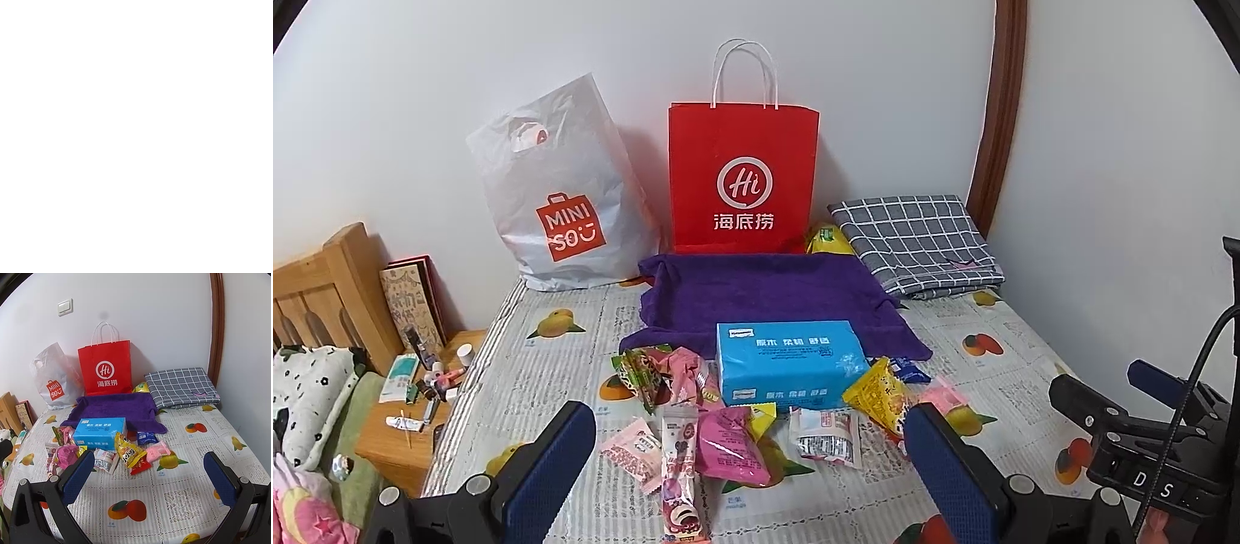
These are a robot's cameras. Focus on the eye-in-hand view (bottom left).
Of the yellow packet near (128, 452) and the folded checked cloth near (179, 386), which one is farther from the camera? the folded checked cloth
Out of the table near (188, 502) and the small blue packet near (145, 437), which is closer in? the table
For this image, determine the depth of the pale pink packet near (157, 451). approximately 332 mm
